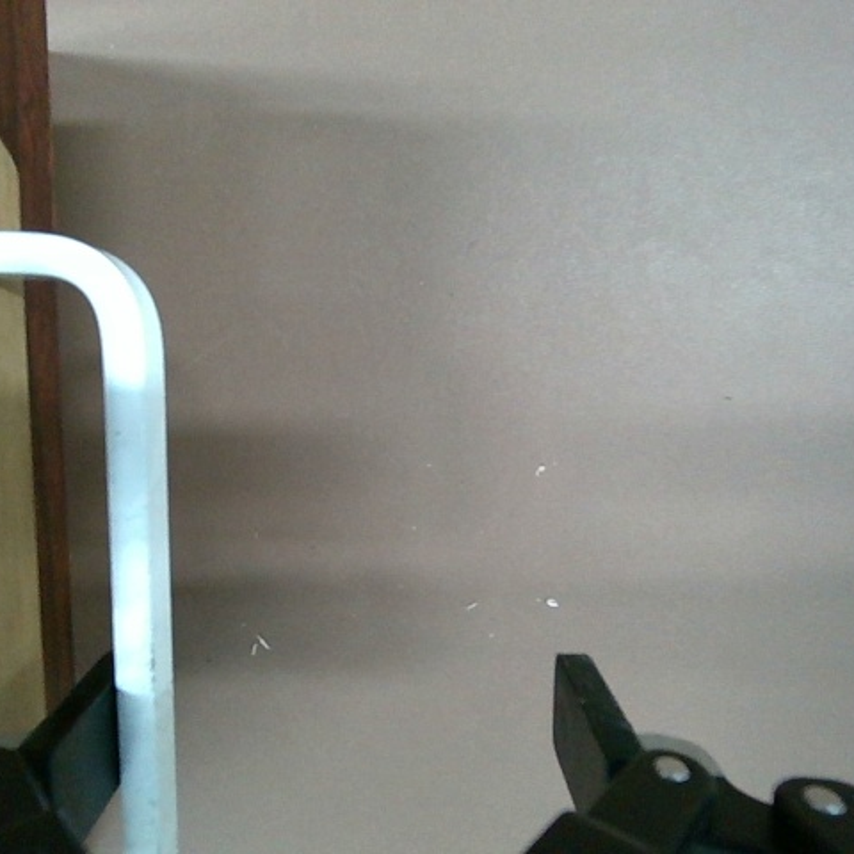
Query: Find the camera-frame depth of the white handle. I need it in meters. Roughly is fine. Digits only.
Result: 0.12
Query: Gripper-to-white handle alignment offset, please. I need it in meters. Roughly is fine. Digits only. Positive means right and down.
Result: (-0.04, -0.09)
